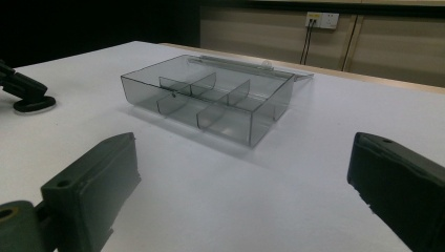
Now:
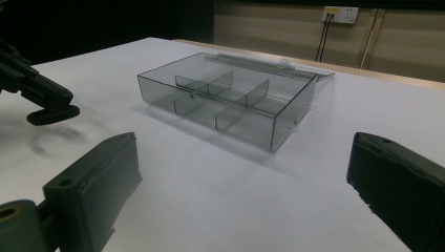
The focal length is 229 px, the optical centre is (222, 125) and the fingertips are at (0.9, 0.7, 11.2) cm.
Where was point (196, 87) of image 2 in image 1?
[180, 87]
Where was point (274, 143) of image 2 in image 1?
[252, 138]
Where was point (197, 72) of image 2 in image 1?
[181, 74]
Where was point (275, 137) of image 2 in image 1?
[253, 132]
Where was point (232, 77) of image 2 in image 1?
[215, 78]
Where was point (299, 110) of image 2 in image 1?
[277, 108]
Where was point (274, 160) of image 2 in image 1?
[253, 154]
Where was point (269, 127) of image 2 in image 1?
[247, 123]
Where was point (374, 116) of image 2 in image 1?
[349, 113]
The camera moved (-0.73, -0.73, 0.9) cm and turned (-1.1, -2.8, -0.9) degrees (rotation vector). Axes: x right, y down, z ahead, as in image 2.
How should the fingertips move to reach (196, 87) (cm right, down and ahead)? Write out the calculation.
Same point in image 1: (180, 87)
Lens distortion: small
Without the rotation = (180, 87) rotated by (1.1, 2.8, 0.9) degrees = (192, 82)
Shift in y = 82 - 87 = -5 px, too small to triangulate
Depth by eye ≈ 30.9 cm
Right of the camera = (x - centre x) * depth / focal length = (196 - 222) * 30.9 / 229 = -3.5 cm
Down from the camera = (y - centre y) * depth / focal length = (87 - 125) * 30.9 / 229 = -5.1 cm
From the fingertips = (right, down, depth) - fingertips = (-3.5, -5.1, 30.9) - (0.9, 0.7, 11.2) = (-4.4, -5.8, 19.7) cm
Would the fingertips close on that exact spot? no
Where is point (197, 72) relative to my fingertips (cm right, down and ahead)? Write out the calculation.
Same point in image 1: (181, 74)
Lens distortion: small
Without the rotation = (181, 74) rotated by (1.1, 2.8, 0.9) degrees = (193, 69)
Shift in x = 193 - 197 = -4 px, too small to triangulate
Depth by eye ≈ 36.2 cm
Right of the camera ≈ -3.8 cm
Down from the camera ≈ -8.4 cm
From the fingertips = (right, down, depth) - fingertips = (-3.8, -8.4, 36.2) - (0.9, 0.7, 11.2) = (-4.7, -9.1, 25.0) cm
Would the fingertips close on that exact spot? no
